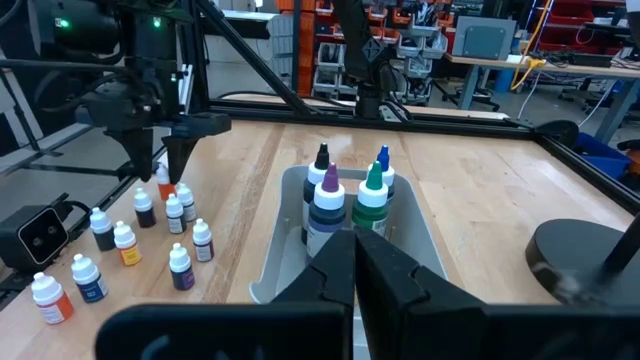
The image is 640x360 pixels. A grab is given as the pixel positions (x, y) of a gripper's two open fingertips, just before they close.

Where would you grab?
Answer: [[20, 306], [81, 308]]

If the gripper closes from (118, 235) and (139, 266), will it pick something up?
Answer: Yes

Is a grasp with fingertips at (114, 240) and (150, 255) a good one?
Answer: Yes

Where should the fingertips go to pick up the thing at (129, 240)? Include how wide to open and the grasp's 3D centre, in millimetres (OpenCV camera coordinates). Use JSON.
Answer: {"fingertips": [[107, 257], [149, 243]], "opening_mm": 39, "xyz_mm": [-192, 69, 322]}

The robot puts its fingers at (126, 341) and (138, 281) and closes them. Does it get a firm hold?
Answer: No

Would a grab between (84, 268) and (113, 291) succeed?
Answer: Yes

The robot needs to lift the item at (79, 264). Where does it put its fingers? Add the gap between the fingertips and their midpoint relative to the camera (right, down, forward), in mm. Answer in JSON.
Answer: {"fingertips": [[86, 311], [97, 261]], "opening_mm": 60, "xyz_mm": [-201, 90, 282]}

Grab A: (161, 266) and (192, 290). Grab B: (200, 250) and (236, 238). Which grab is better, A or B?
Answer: A

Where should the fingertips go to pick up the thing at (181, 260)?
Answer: [[160, 280], [203, 267]]

